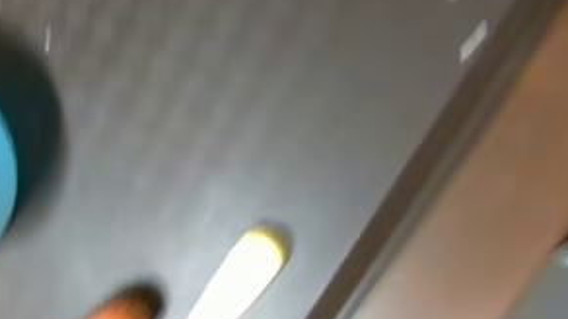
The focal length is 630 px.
**Quick one: depth of pixel <345, 168> in inches? Number only.**
10.9

**How far back from the lens is pixel <390, 123> in inches? Number only.**
10.7

**Tell me the distance between pixel <265, 88> and pixel <411, 300>. Report lengths in inches. Number only.**
4.4

**If I'm looking through this camera, how far away is pixel <475, 310> in inches? Number only.**
10.6

